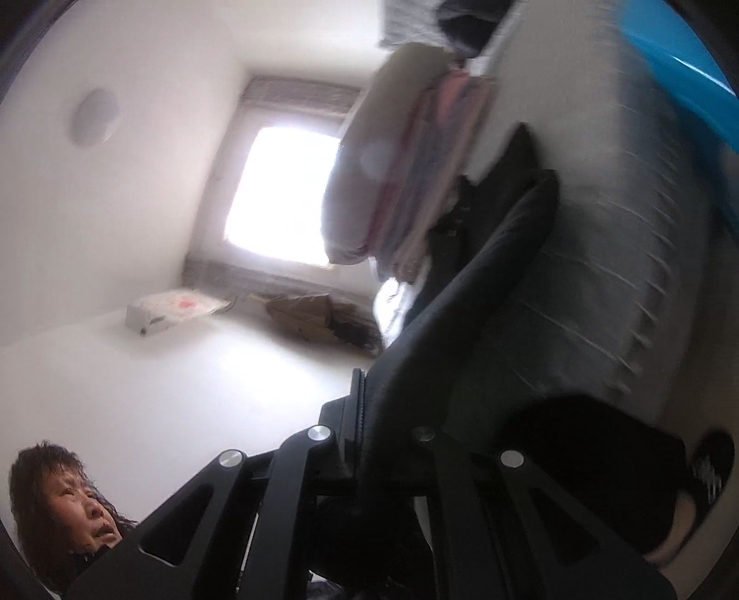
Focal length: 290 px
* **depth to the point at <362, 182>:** 0.98 metres
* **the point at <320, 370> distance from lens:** 2.42 metres
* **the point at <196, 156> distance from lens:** 2.32 metres
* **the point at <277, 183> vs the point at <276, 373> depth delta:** 0.65 metres
